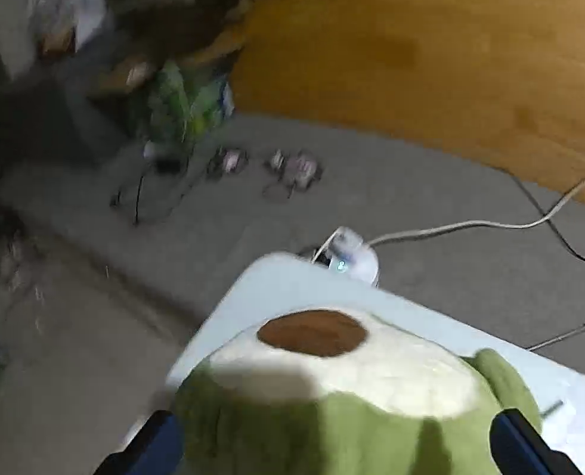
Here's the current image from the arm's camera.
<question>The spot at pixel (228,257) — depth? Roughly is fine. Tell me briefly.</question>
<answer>The depth is 590 millimeters.</answer>
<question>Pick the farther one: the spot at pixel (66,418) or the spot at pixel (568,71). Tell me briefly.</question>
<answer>The spot at pixel (66,418), I'd say.</answer>
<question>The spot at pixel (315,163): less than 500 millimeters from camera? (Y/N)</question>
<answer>N</answer>
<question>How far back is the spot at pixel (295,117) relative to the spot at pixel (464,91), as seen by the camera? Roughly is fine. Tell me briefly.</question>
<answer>Around 268 millimeters deeper.</answer>
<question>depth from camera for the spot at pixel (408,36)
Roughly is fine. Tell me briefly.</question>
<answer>That's 613 millimeters.</answer>
